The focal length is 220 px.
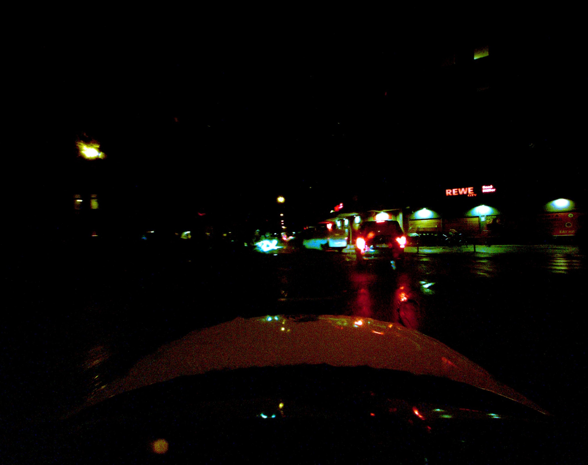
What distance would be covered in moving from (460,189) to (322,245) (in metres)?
11.6

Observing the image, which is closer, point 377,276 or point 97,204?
point 377,276

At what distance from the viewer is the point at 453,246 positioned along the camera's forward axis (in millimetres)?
17552

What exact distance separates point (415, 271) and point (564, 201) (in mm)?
18197

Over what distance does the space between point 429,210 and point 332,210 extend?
41.2 ft

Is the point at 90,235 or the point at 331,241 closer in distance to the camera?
the point at 331,241

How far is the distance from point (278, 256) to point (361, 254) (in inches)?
235

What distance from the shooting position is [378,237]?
891cm

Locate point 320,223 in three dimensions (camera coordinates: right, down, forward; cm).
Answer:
(413, -146, 4024)

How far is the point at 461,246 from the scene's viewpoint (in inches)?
692

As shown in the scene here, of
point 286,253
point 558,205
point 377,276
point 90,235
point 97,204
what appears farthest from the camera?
point 97,204

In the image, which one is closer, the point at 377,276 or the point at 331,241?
the point at 377,276

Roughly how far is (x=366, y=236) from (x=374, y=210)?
44.5 feet

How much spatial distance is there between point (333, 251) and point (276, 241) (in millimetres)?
21705

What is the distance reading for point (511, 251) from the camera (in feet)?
42.1

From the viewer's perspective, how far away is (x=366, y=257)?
890 cm

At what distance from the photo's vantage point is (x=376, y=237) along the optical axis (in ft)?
29.1

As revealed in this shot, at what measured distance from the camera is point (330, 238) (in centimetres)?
1692

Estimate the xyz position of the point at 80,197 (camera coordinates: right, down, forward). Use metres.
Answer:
(-25.75, -3.89, 26.01)

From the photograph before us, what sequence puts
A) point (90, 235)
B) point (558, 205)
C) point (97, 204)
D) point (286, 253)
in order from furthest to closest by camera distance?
point (97, 204), point (90, 235), point (558, 205), point (286, 253)

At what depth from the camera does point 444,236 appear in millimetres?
19173

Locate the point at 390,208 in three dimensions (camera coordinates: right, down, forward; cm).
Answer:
(885, -215, 2100)

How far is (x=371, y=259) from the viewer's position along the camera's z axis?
8.90 m
